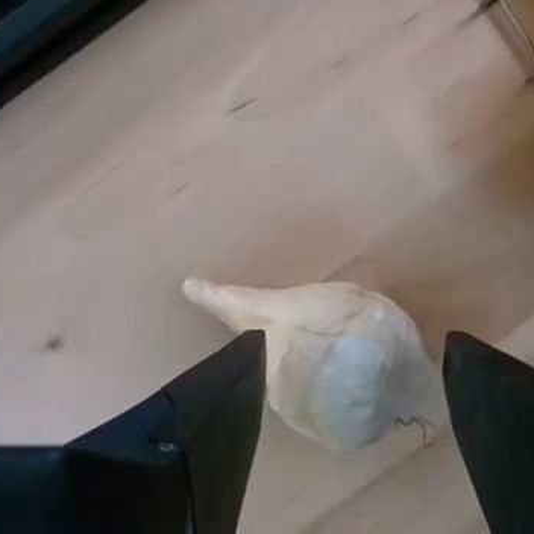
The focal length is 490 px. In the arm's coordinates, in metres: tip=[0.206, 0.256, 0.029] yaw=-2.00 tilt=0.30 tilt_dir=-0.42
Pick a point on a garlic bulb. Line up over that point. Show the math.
Garlic bulb: pixel (331, 364)
Where the gripper would land: (344, 351)
Gap right in the image ≈ -0.003 m
Gap up in the image ≈ -0.003 m
Image right, in the arm's axes = (cos(yaw), sin(yaw)) = (cos(-2.00), sin(-2.00)) = (-0.416, -0.909)
Image up, in the arm's axes = (-sin(yaw), cos(yaw)) = (0.909, -0.416)
Move = gap right × image right + gap up × image up = -0.003 × (-0.416, -0.909) + (-0.003) × (0.909, -0.416) = (-0.001, 0.004) m
Goal = tip + move = (0.206, 0.256) + (-0.001, 0.004) = (0.205, 0.260) m
Length of the move = √((-0.001)² + 0.004²) = 0.004 m
Lined up to begin with (within 0.02 m)? 0.004 < 0.02, so yes
